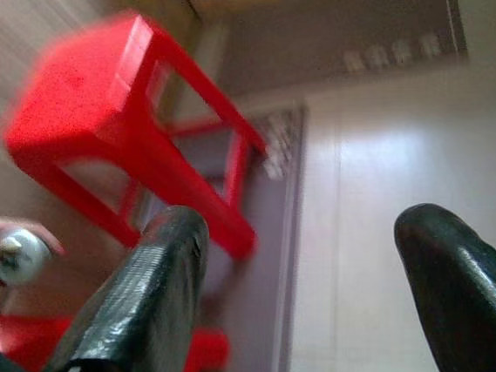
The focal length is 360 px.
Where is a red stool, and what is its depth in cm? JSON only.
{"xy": [85, 104], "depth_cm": 54.7}
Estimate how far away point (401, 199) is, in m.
0.810
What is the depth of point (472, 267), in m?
0.068
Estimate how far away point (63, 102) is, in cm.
57.5
